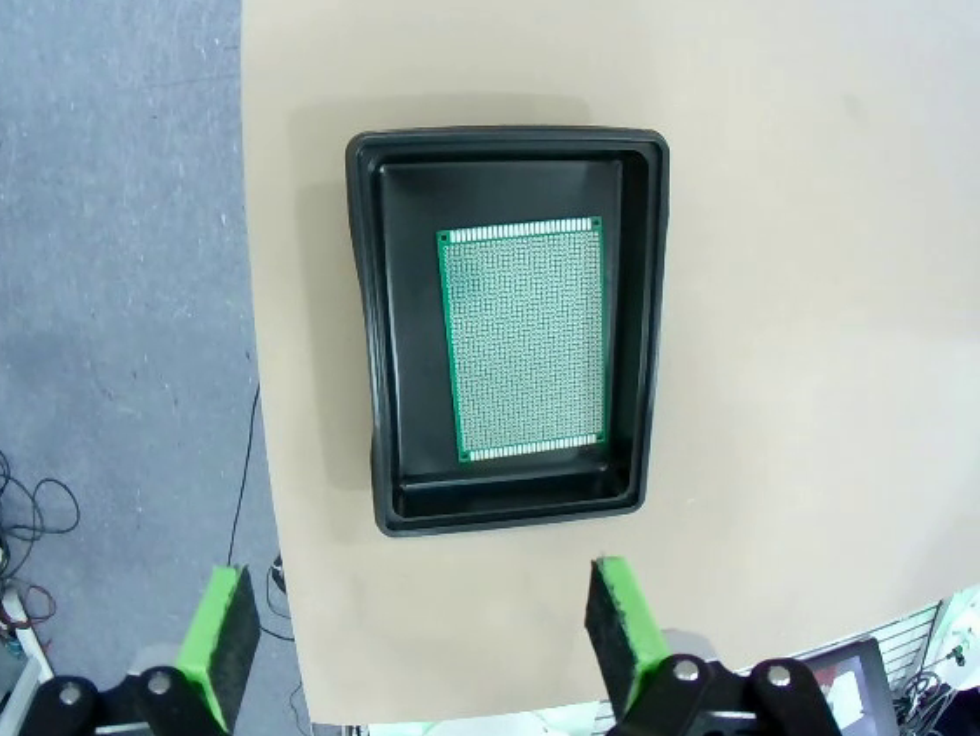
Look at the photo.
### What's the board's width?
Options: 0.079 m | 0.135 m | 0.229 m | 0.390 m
0.079 m

